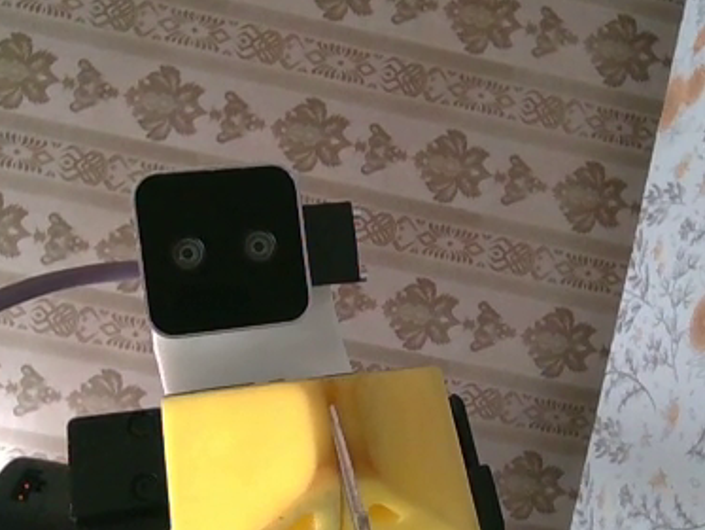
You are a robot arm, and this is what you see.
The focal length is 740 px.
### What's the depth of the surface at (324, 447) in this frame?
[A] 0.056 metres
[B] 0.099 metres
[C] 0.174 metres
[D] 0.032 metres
[B] 0.099 metres

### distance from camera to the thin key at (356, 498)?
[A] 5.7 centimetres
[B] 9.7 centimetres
[B] 9.7 centimetres

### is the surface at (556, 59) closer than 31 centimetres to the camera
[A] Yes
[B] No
[B] No

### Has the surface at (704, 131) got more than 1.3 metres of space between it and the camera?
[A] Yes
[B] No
[B] No

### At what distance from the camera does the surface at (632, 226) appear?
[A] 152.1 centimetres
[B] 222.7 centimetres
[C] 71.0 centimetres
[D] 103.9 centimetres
[C] 71.0 centimetres

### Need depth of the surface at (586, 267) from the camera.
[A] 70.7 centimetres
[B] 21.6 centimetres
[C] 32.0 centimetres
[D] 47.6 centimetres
[A] 70.7 centimetres

